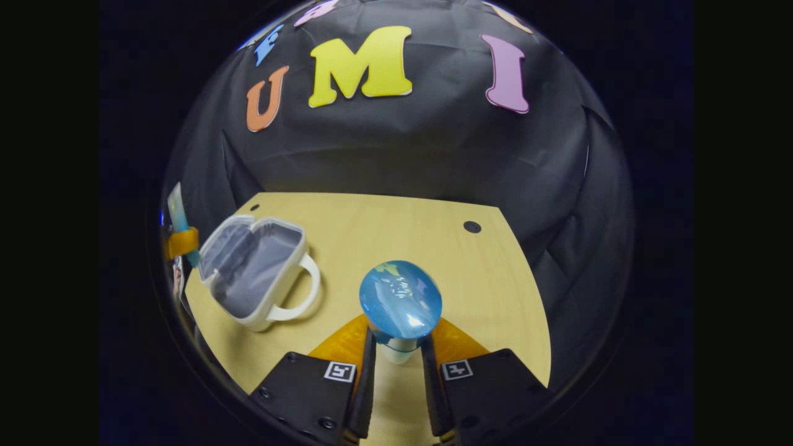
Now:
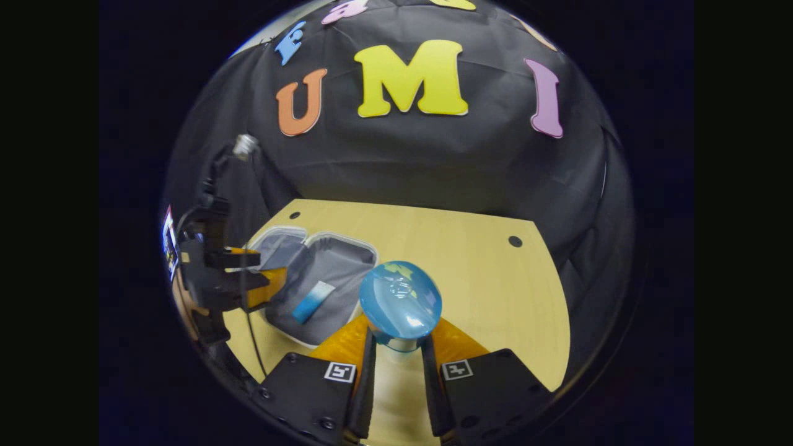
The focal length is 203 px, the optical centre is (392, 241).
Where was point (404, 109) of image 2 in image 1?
[348, 95]
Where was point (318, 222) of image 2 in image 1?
[272, 212]
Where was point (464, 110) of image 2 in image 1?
[408, 89]
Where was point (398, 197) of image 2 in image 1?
[349, 185]
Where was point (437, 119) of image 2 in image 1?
[381, 102]
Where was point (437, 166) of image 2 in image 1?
[385, 150]
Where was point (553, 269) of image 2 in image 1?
[522, 257]
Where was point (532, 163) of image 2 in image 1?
[491, 142]
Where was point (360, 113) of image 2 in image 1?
[310, 103]
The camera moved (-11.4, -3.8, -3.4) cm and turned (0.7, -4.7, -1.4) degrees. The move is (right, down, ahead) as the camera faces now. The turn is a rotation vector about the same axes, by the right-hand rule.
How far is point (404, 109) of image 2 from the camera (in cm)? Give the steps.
Same point in image 1: (348, 95)
Lens distortion: too large to triangulate
Estimated depth ≈ 50.6 cm
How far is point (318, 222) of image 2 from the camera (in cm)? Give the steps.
Same point in image 1: (272, 212)
Lens distortion: too large to triangulate
Estimated depth ≈ 68.2 cm
